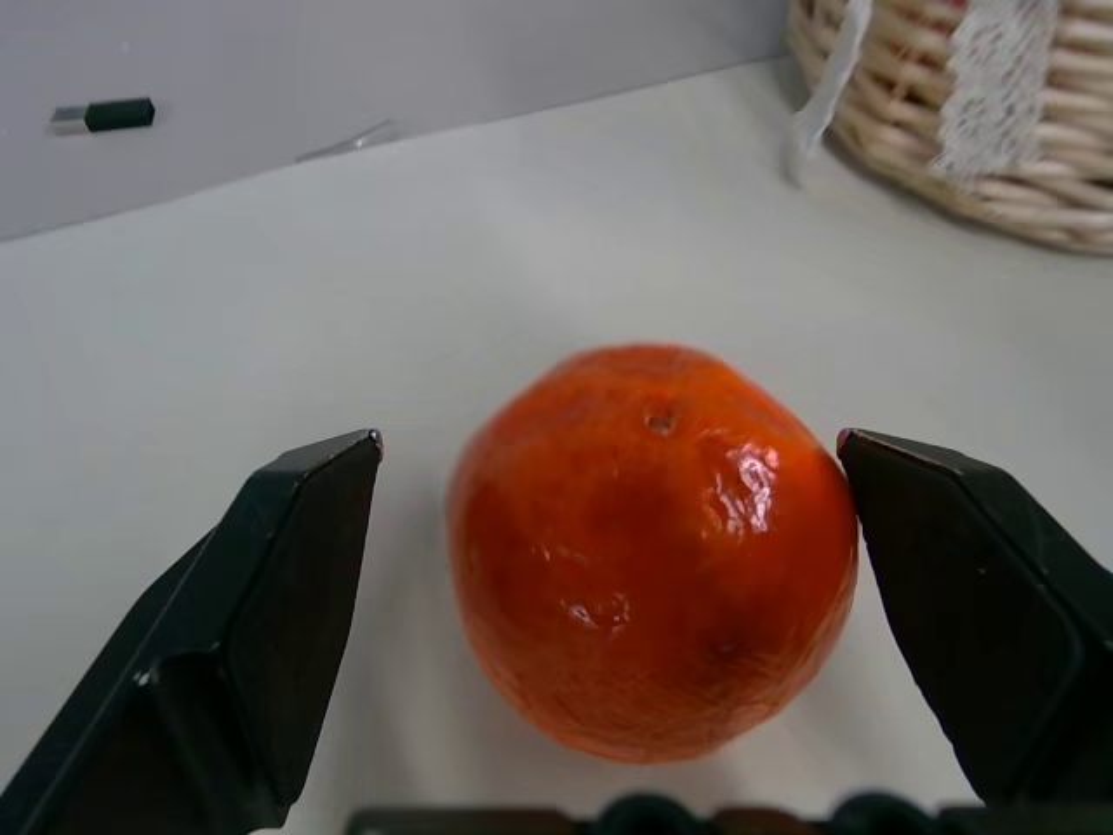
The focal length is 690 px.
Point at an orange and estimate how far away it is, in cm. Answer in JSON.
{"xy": [654, 547], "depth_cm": 8.8}
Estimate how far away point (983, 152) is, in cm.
19.9
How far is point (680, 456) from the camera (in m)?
0.09
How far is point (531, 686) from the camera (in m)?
0.10
